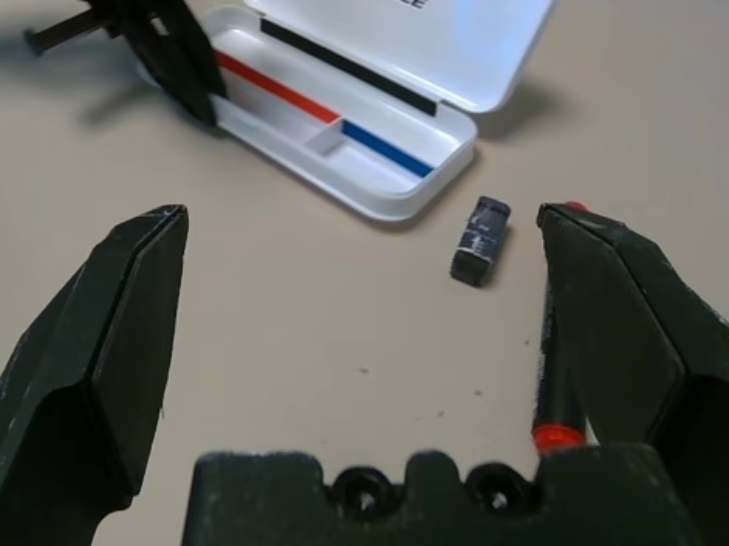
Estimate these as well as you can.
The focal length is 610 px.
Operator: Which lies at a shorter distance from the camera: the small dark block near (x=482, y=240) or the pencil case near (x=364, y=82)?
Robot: the small dark block
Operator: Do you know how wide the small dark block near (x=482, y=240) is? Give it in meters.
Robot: 0.018 m
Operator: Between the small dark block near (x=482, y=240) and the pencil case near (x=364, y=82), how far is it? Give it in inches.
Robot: 5.4 in
